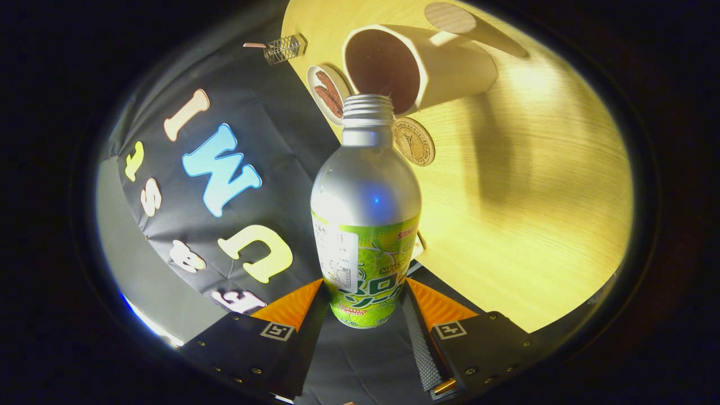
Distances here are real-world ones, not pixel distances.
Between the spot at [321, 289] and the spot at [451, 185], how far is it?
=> Roughly 25.8cm.
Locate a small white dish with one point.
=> [326, 92]
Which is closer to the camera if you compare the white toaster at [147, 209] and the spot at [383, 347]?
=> No white toaster in view, so I can't say.
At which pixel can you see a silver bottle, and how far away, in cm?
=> [365, 191], 7.7cm
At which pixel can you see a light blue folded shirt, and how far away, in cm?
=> I'd need a view that shows the light blue folded shirt, and this one doesn't.
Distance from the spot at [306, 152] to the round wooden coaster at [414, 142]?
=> The distance is about 49.8cm.
